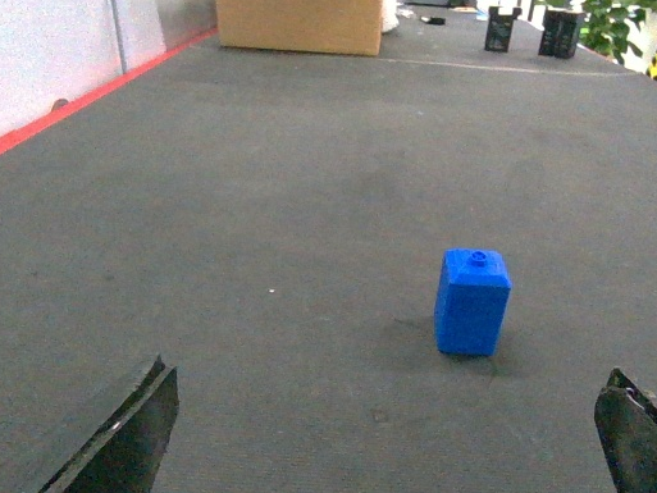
The point at (1, 269) or the point at (439, 81), which one's closer?

The point at (1, 269).

The point at (588, 391) or the point at (498, 26), which one's closer?

The point at (588, 391).

The point at (237, 146) or the point at (122, 7), which one's closer?

The point at (237, 146).

What's the distance to the point at (114, 211) from the camera position?

Roughly 59.6 cm.

Can you measure the point at (122, 7) to the point at (498, 26)?

Roughly 105.5 cm.

What is the distance between the point at (439, 81) and the point at (114, 211), measured point to point?

Roughly 86.0 cm.

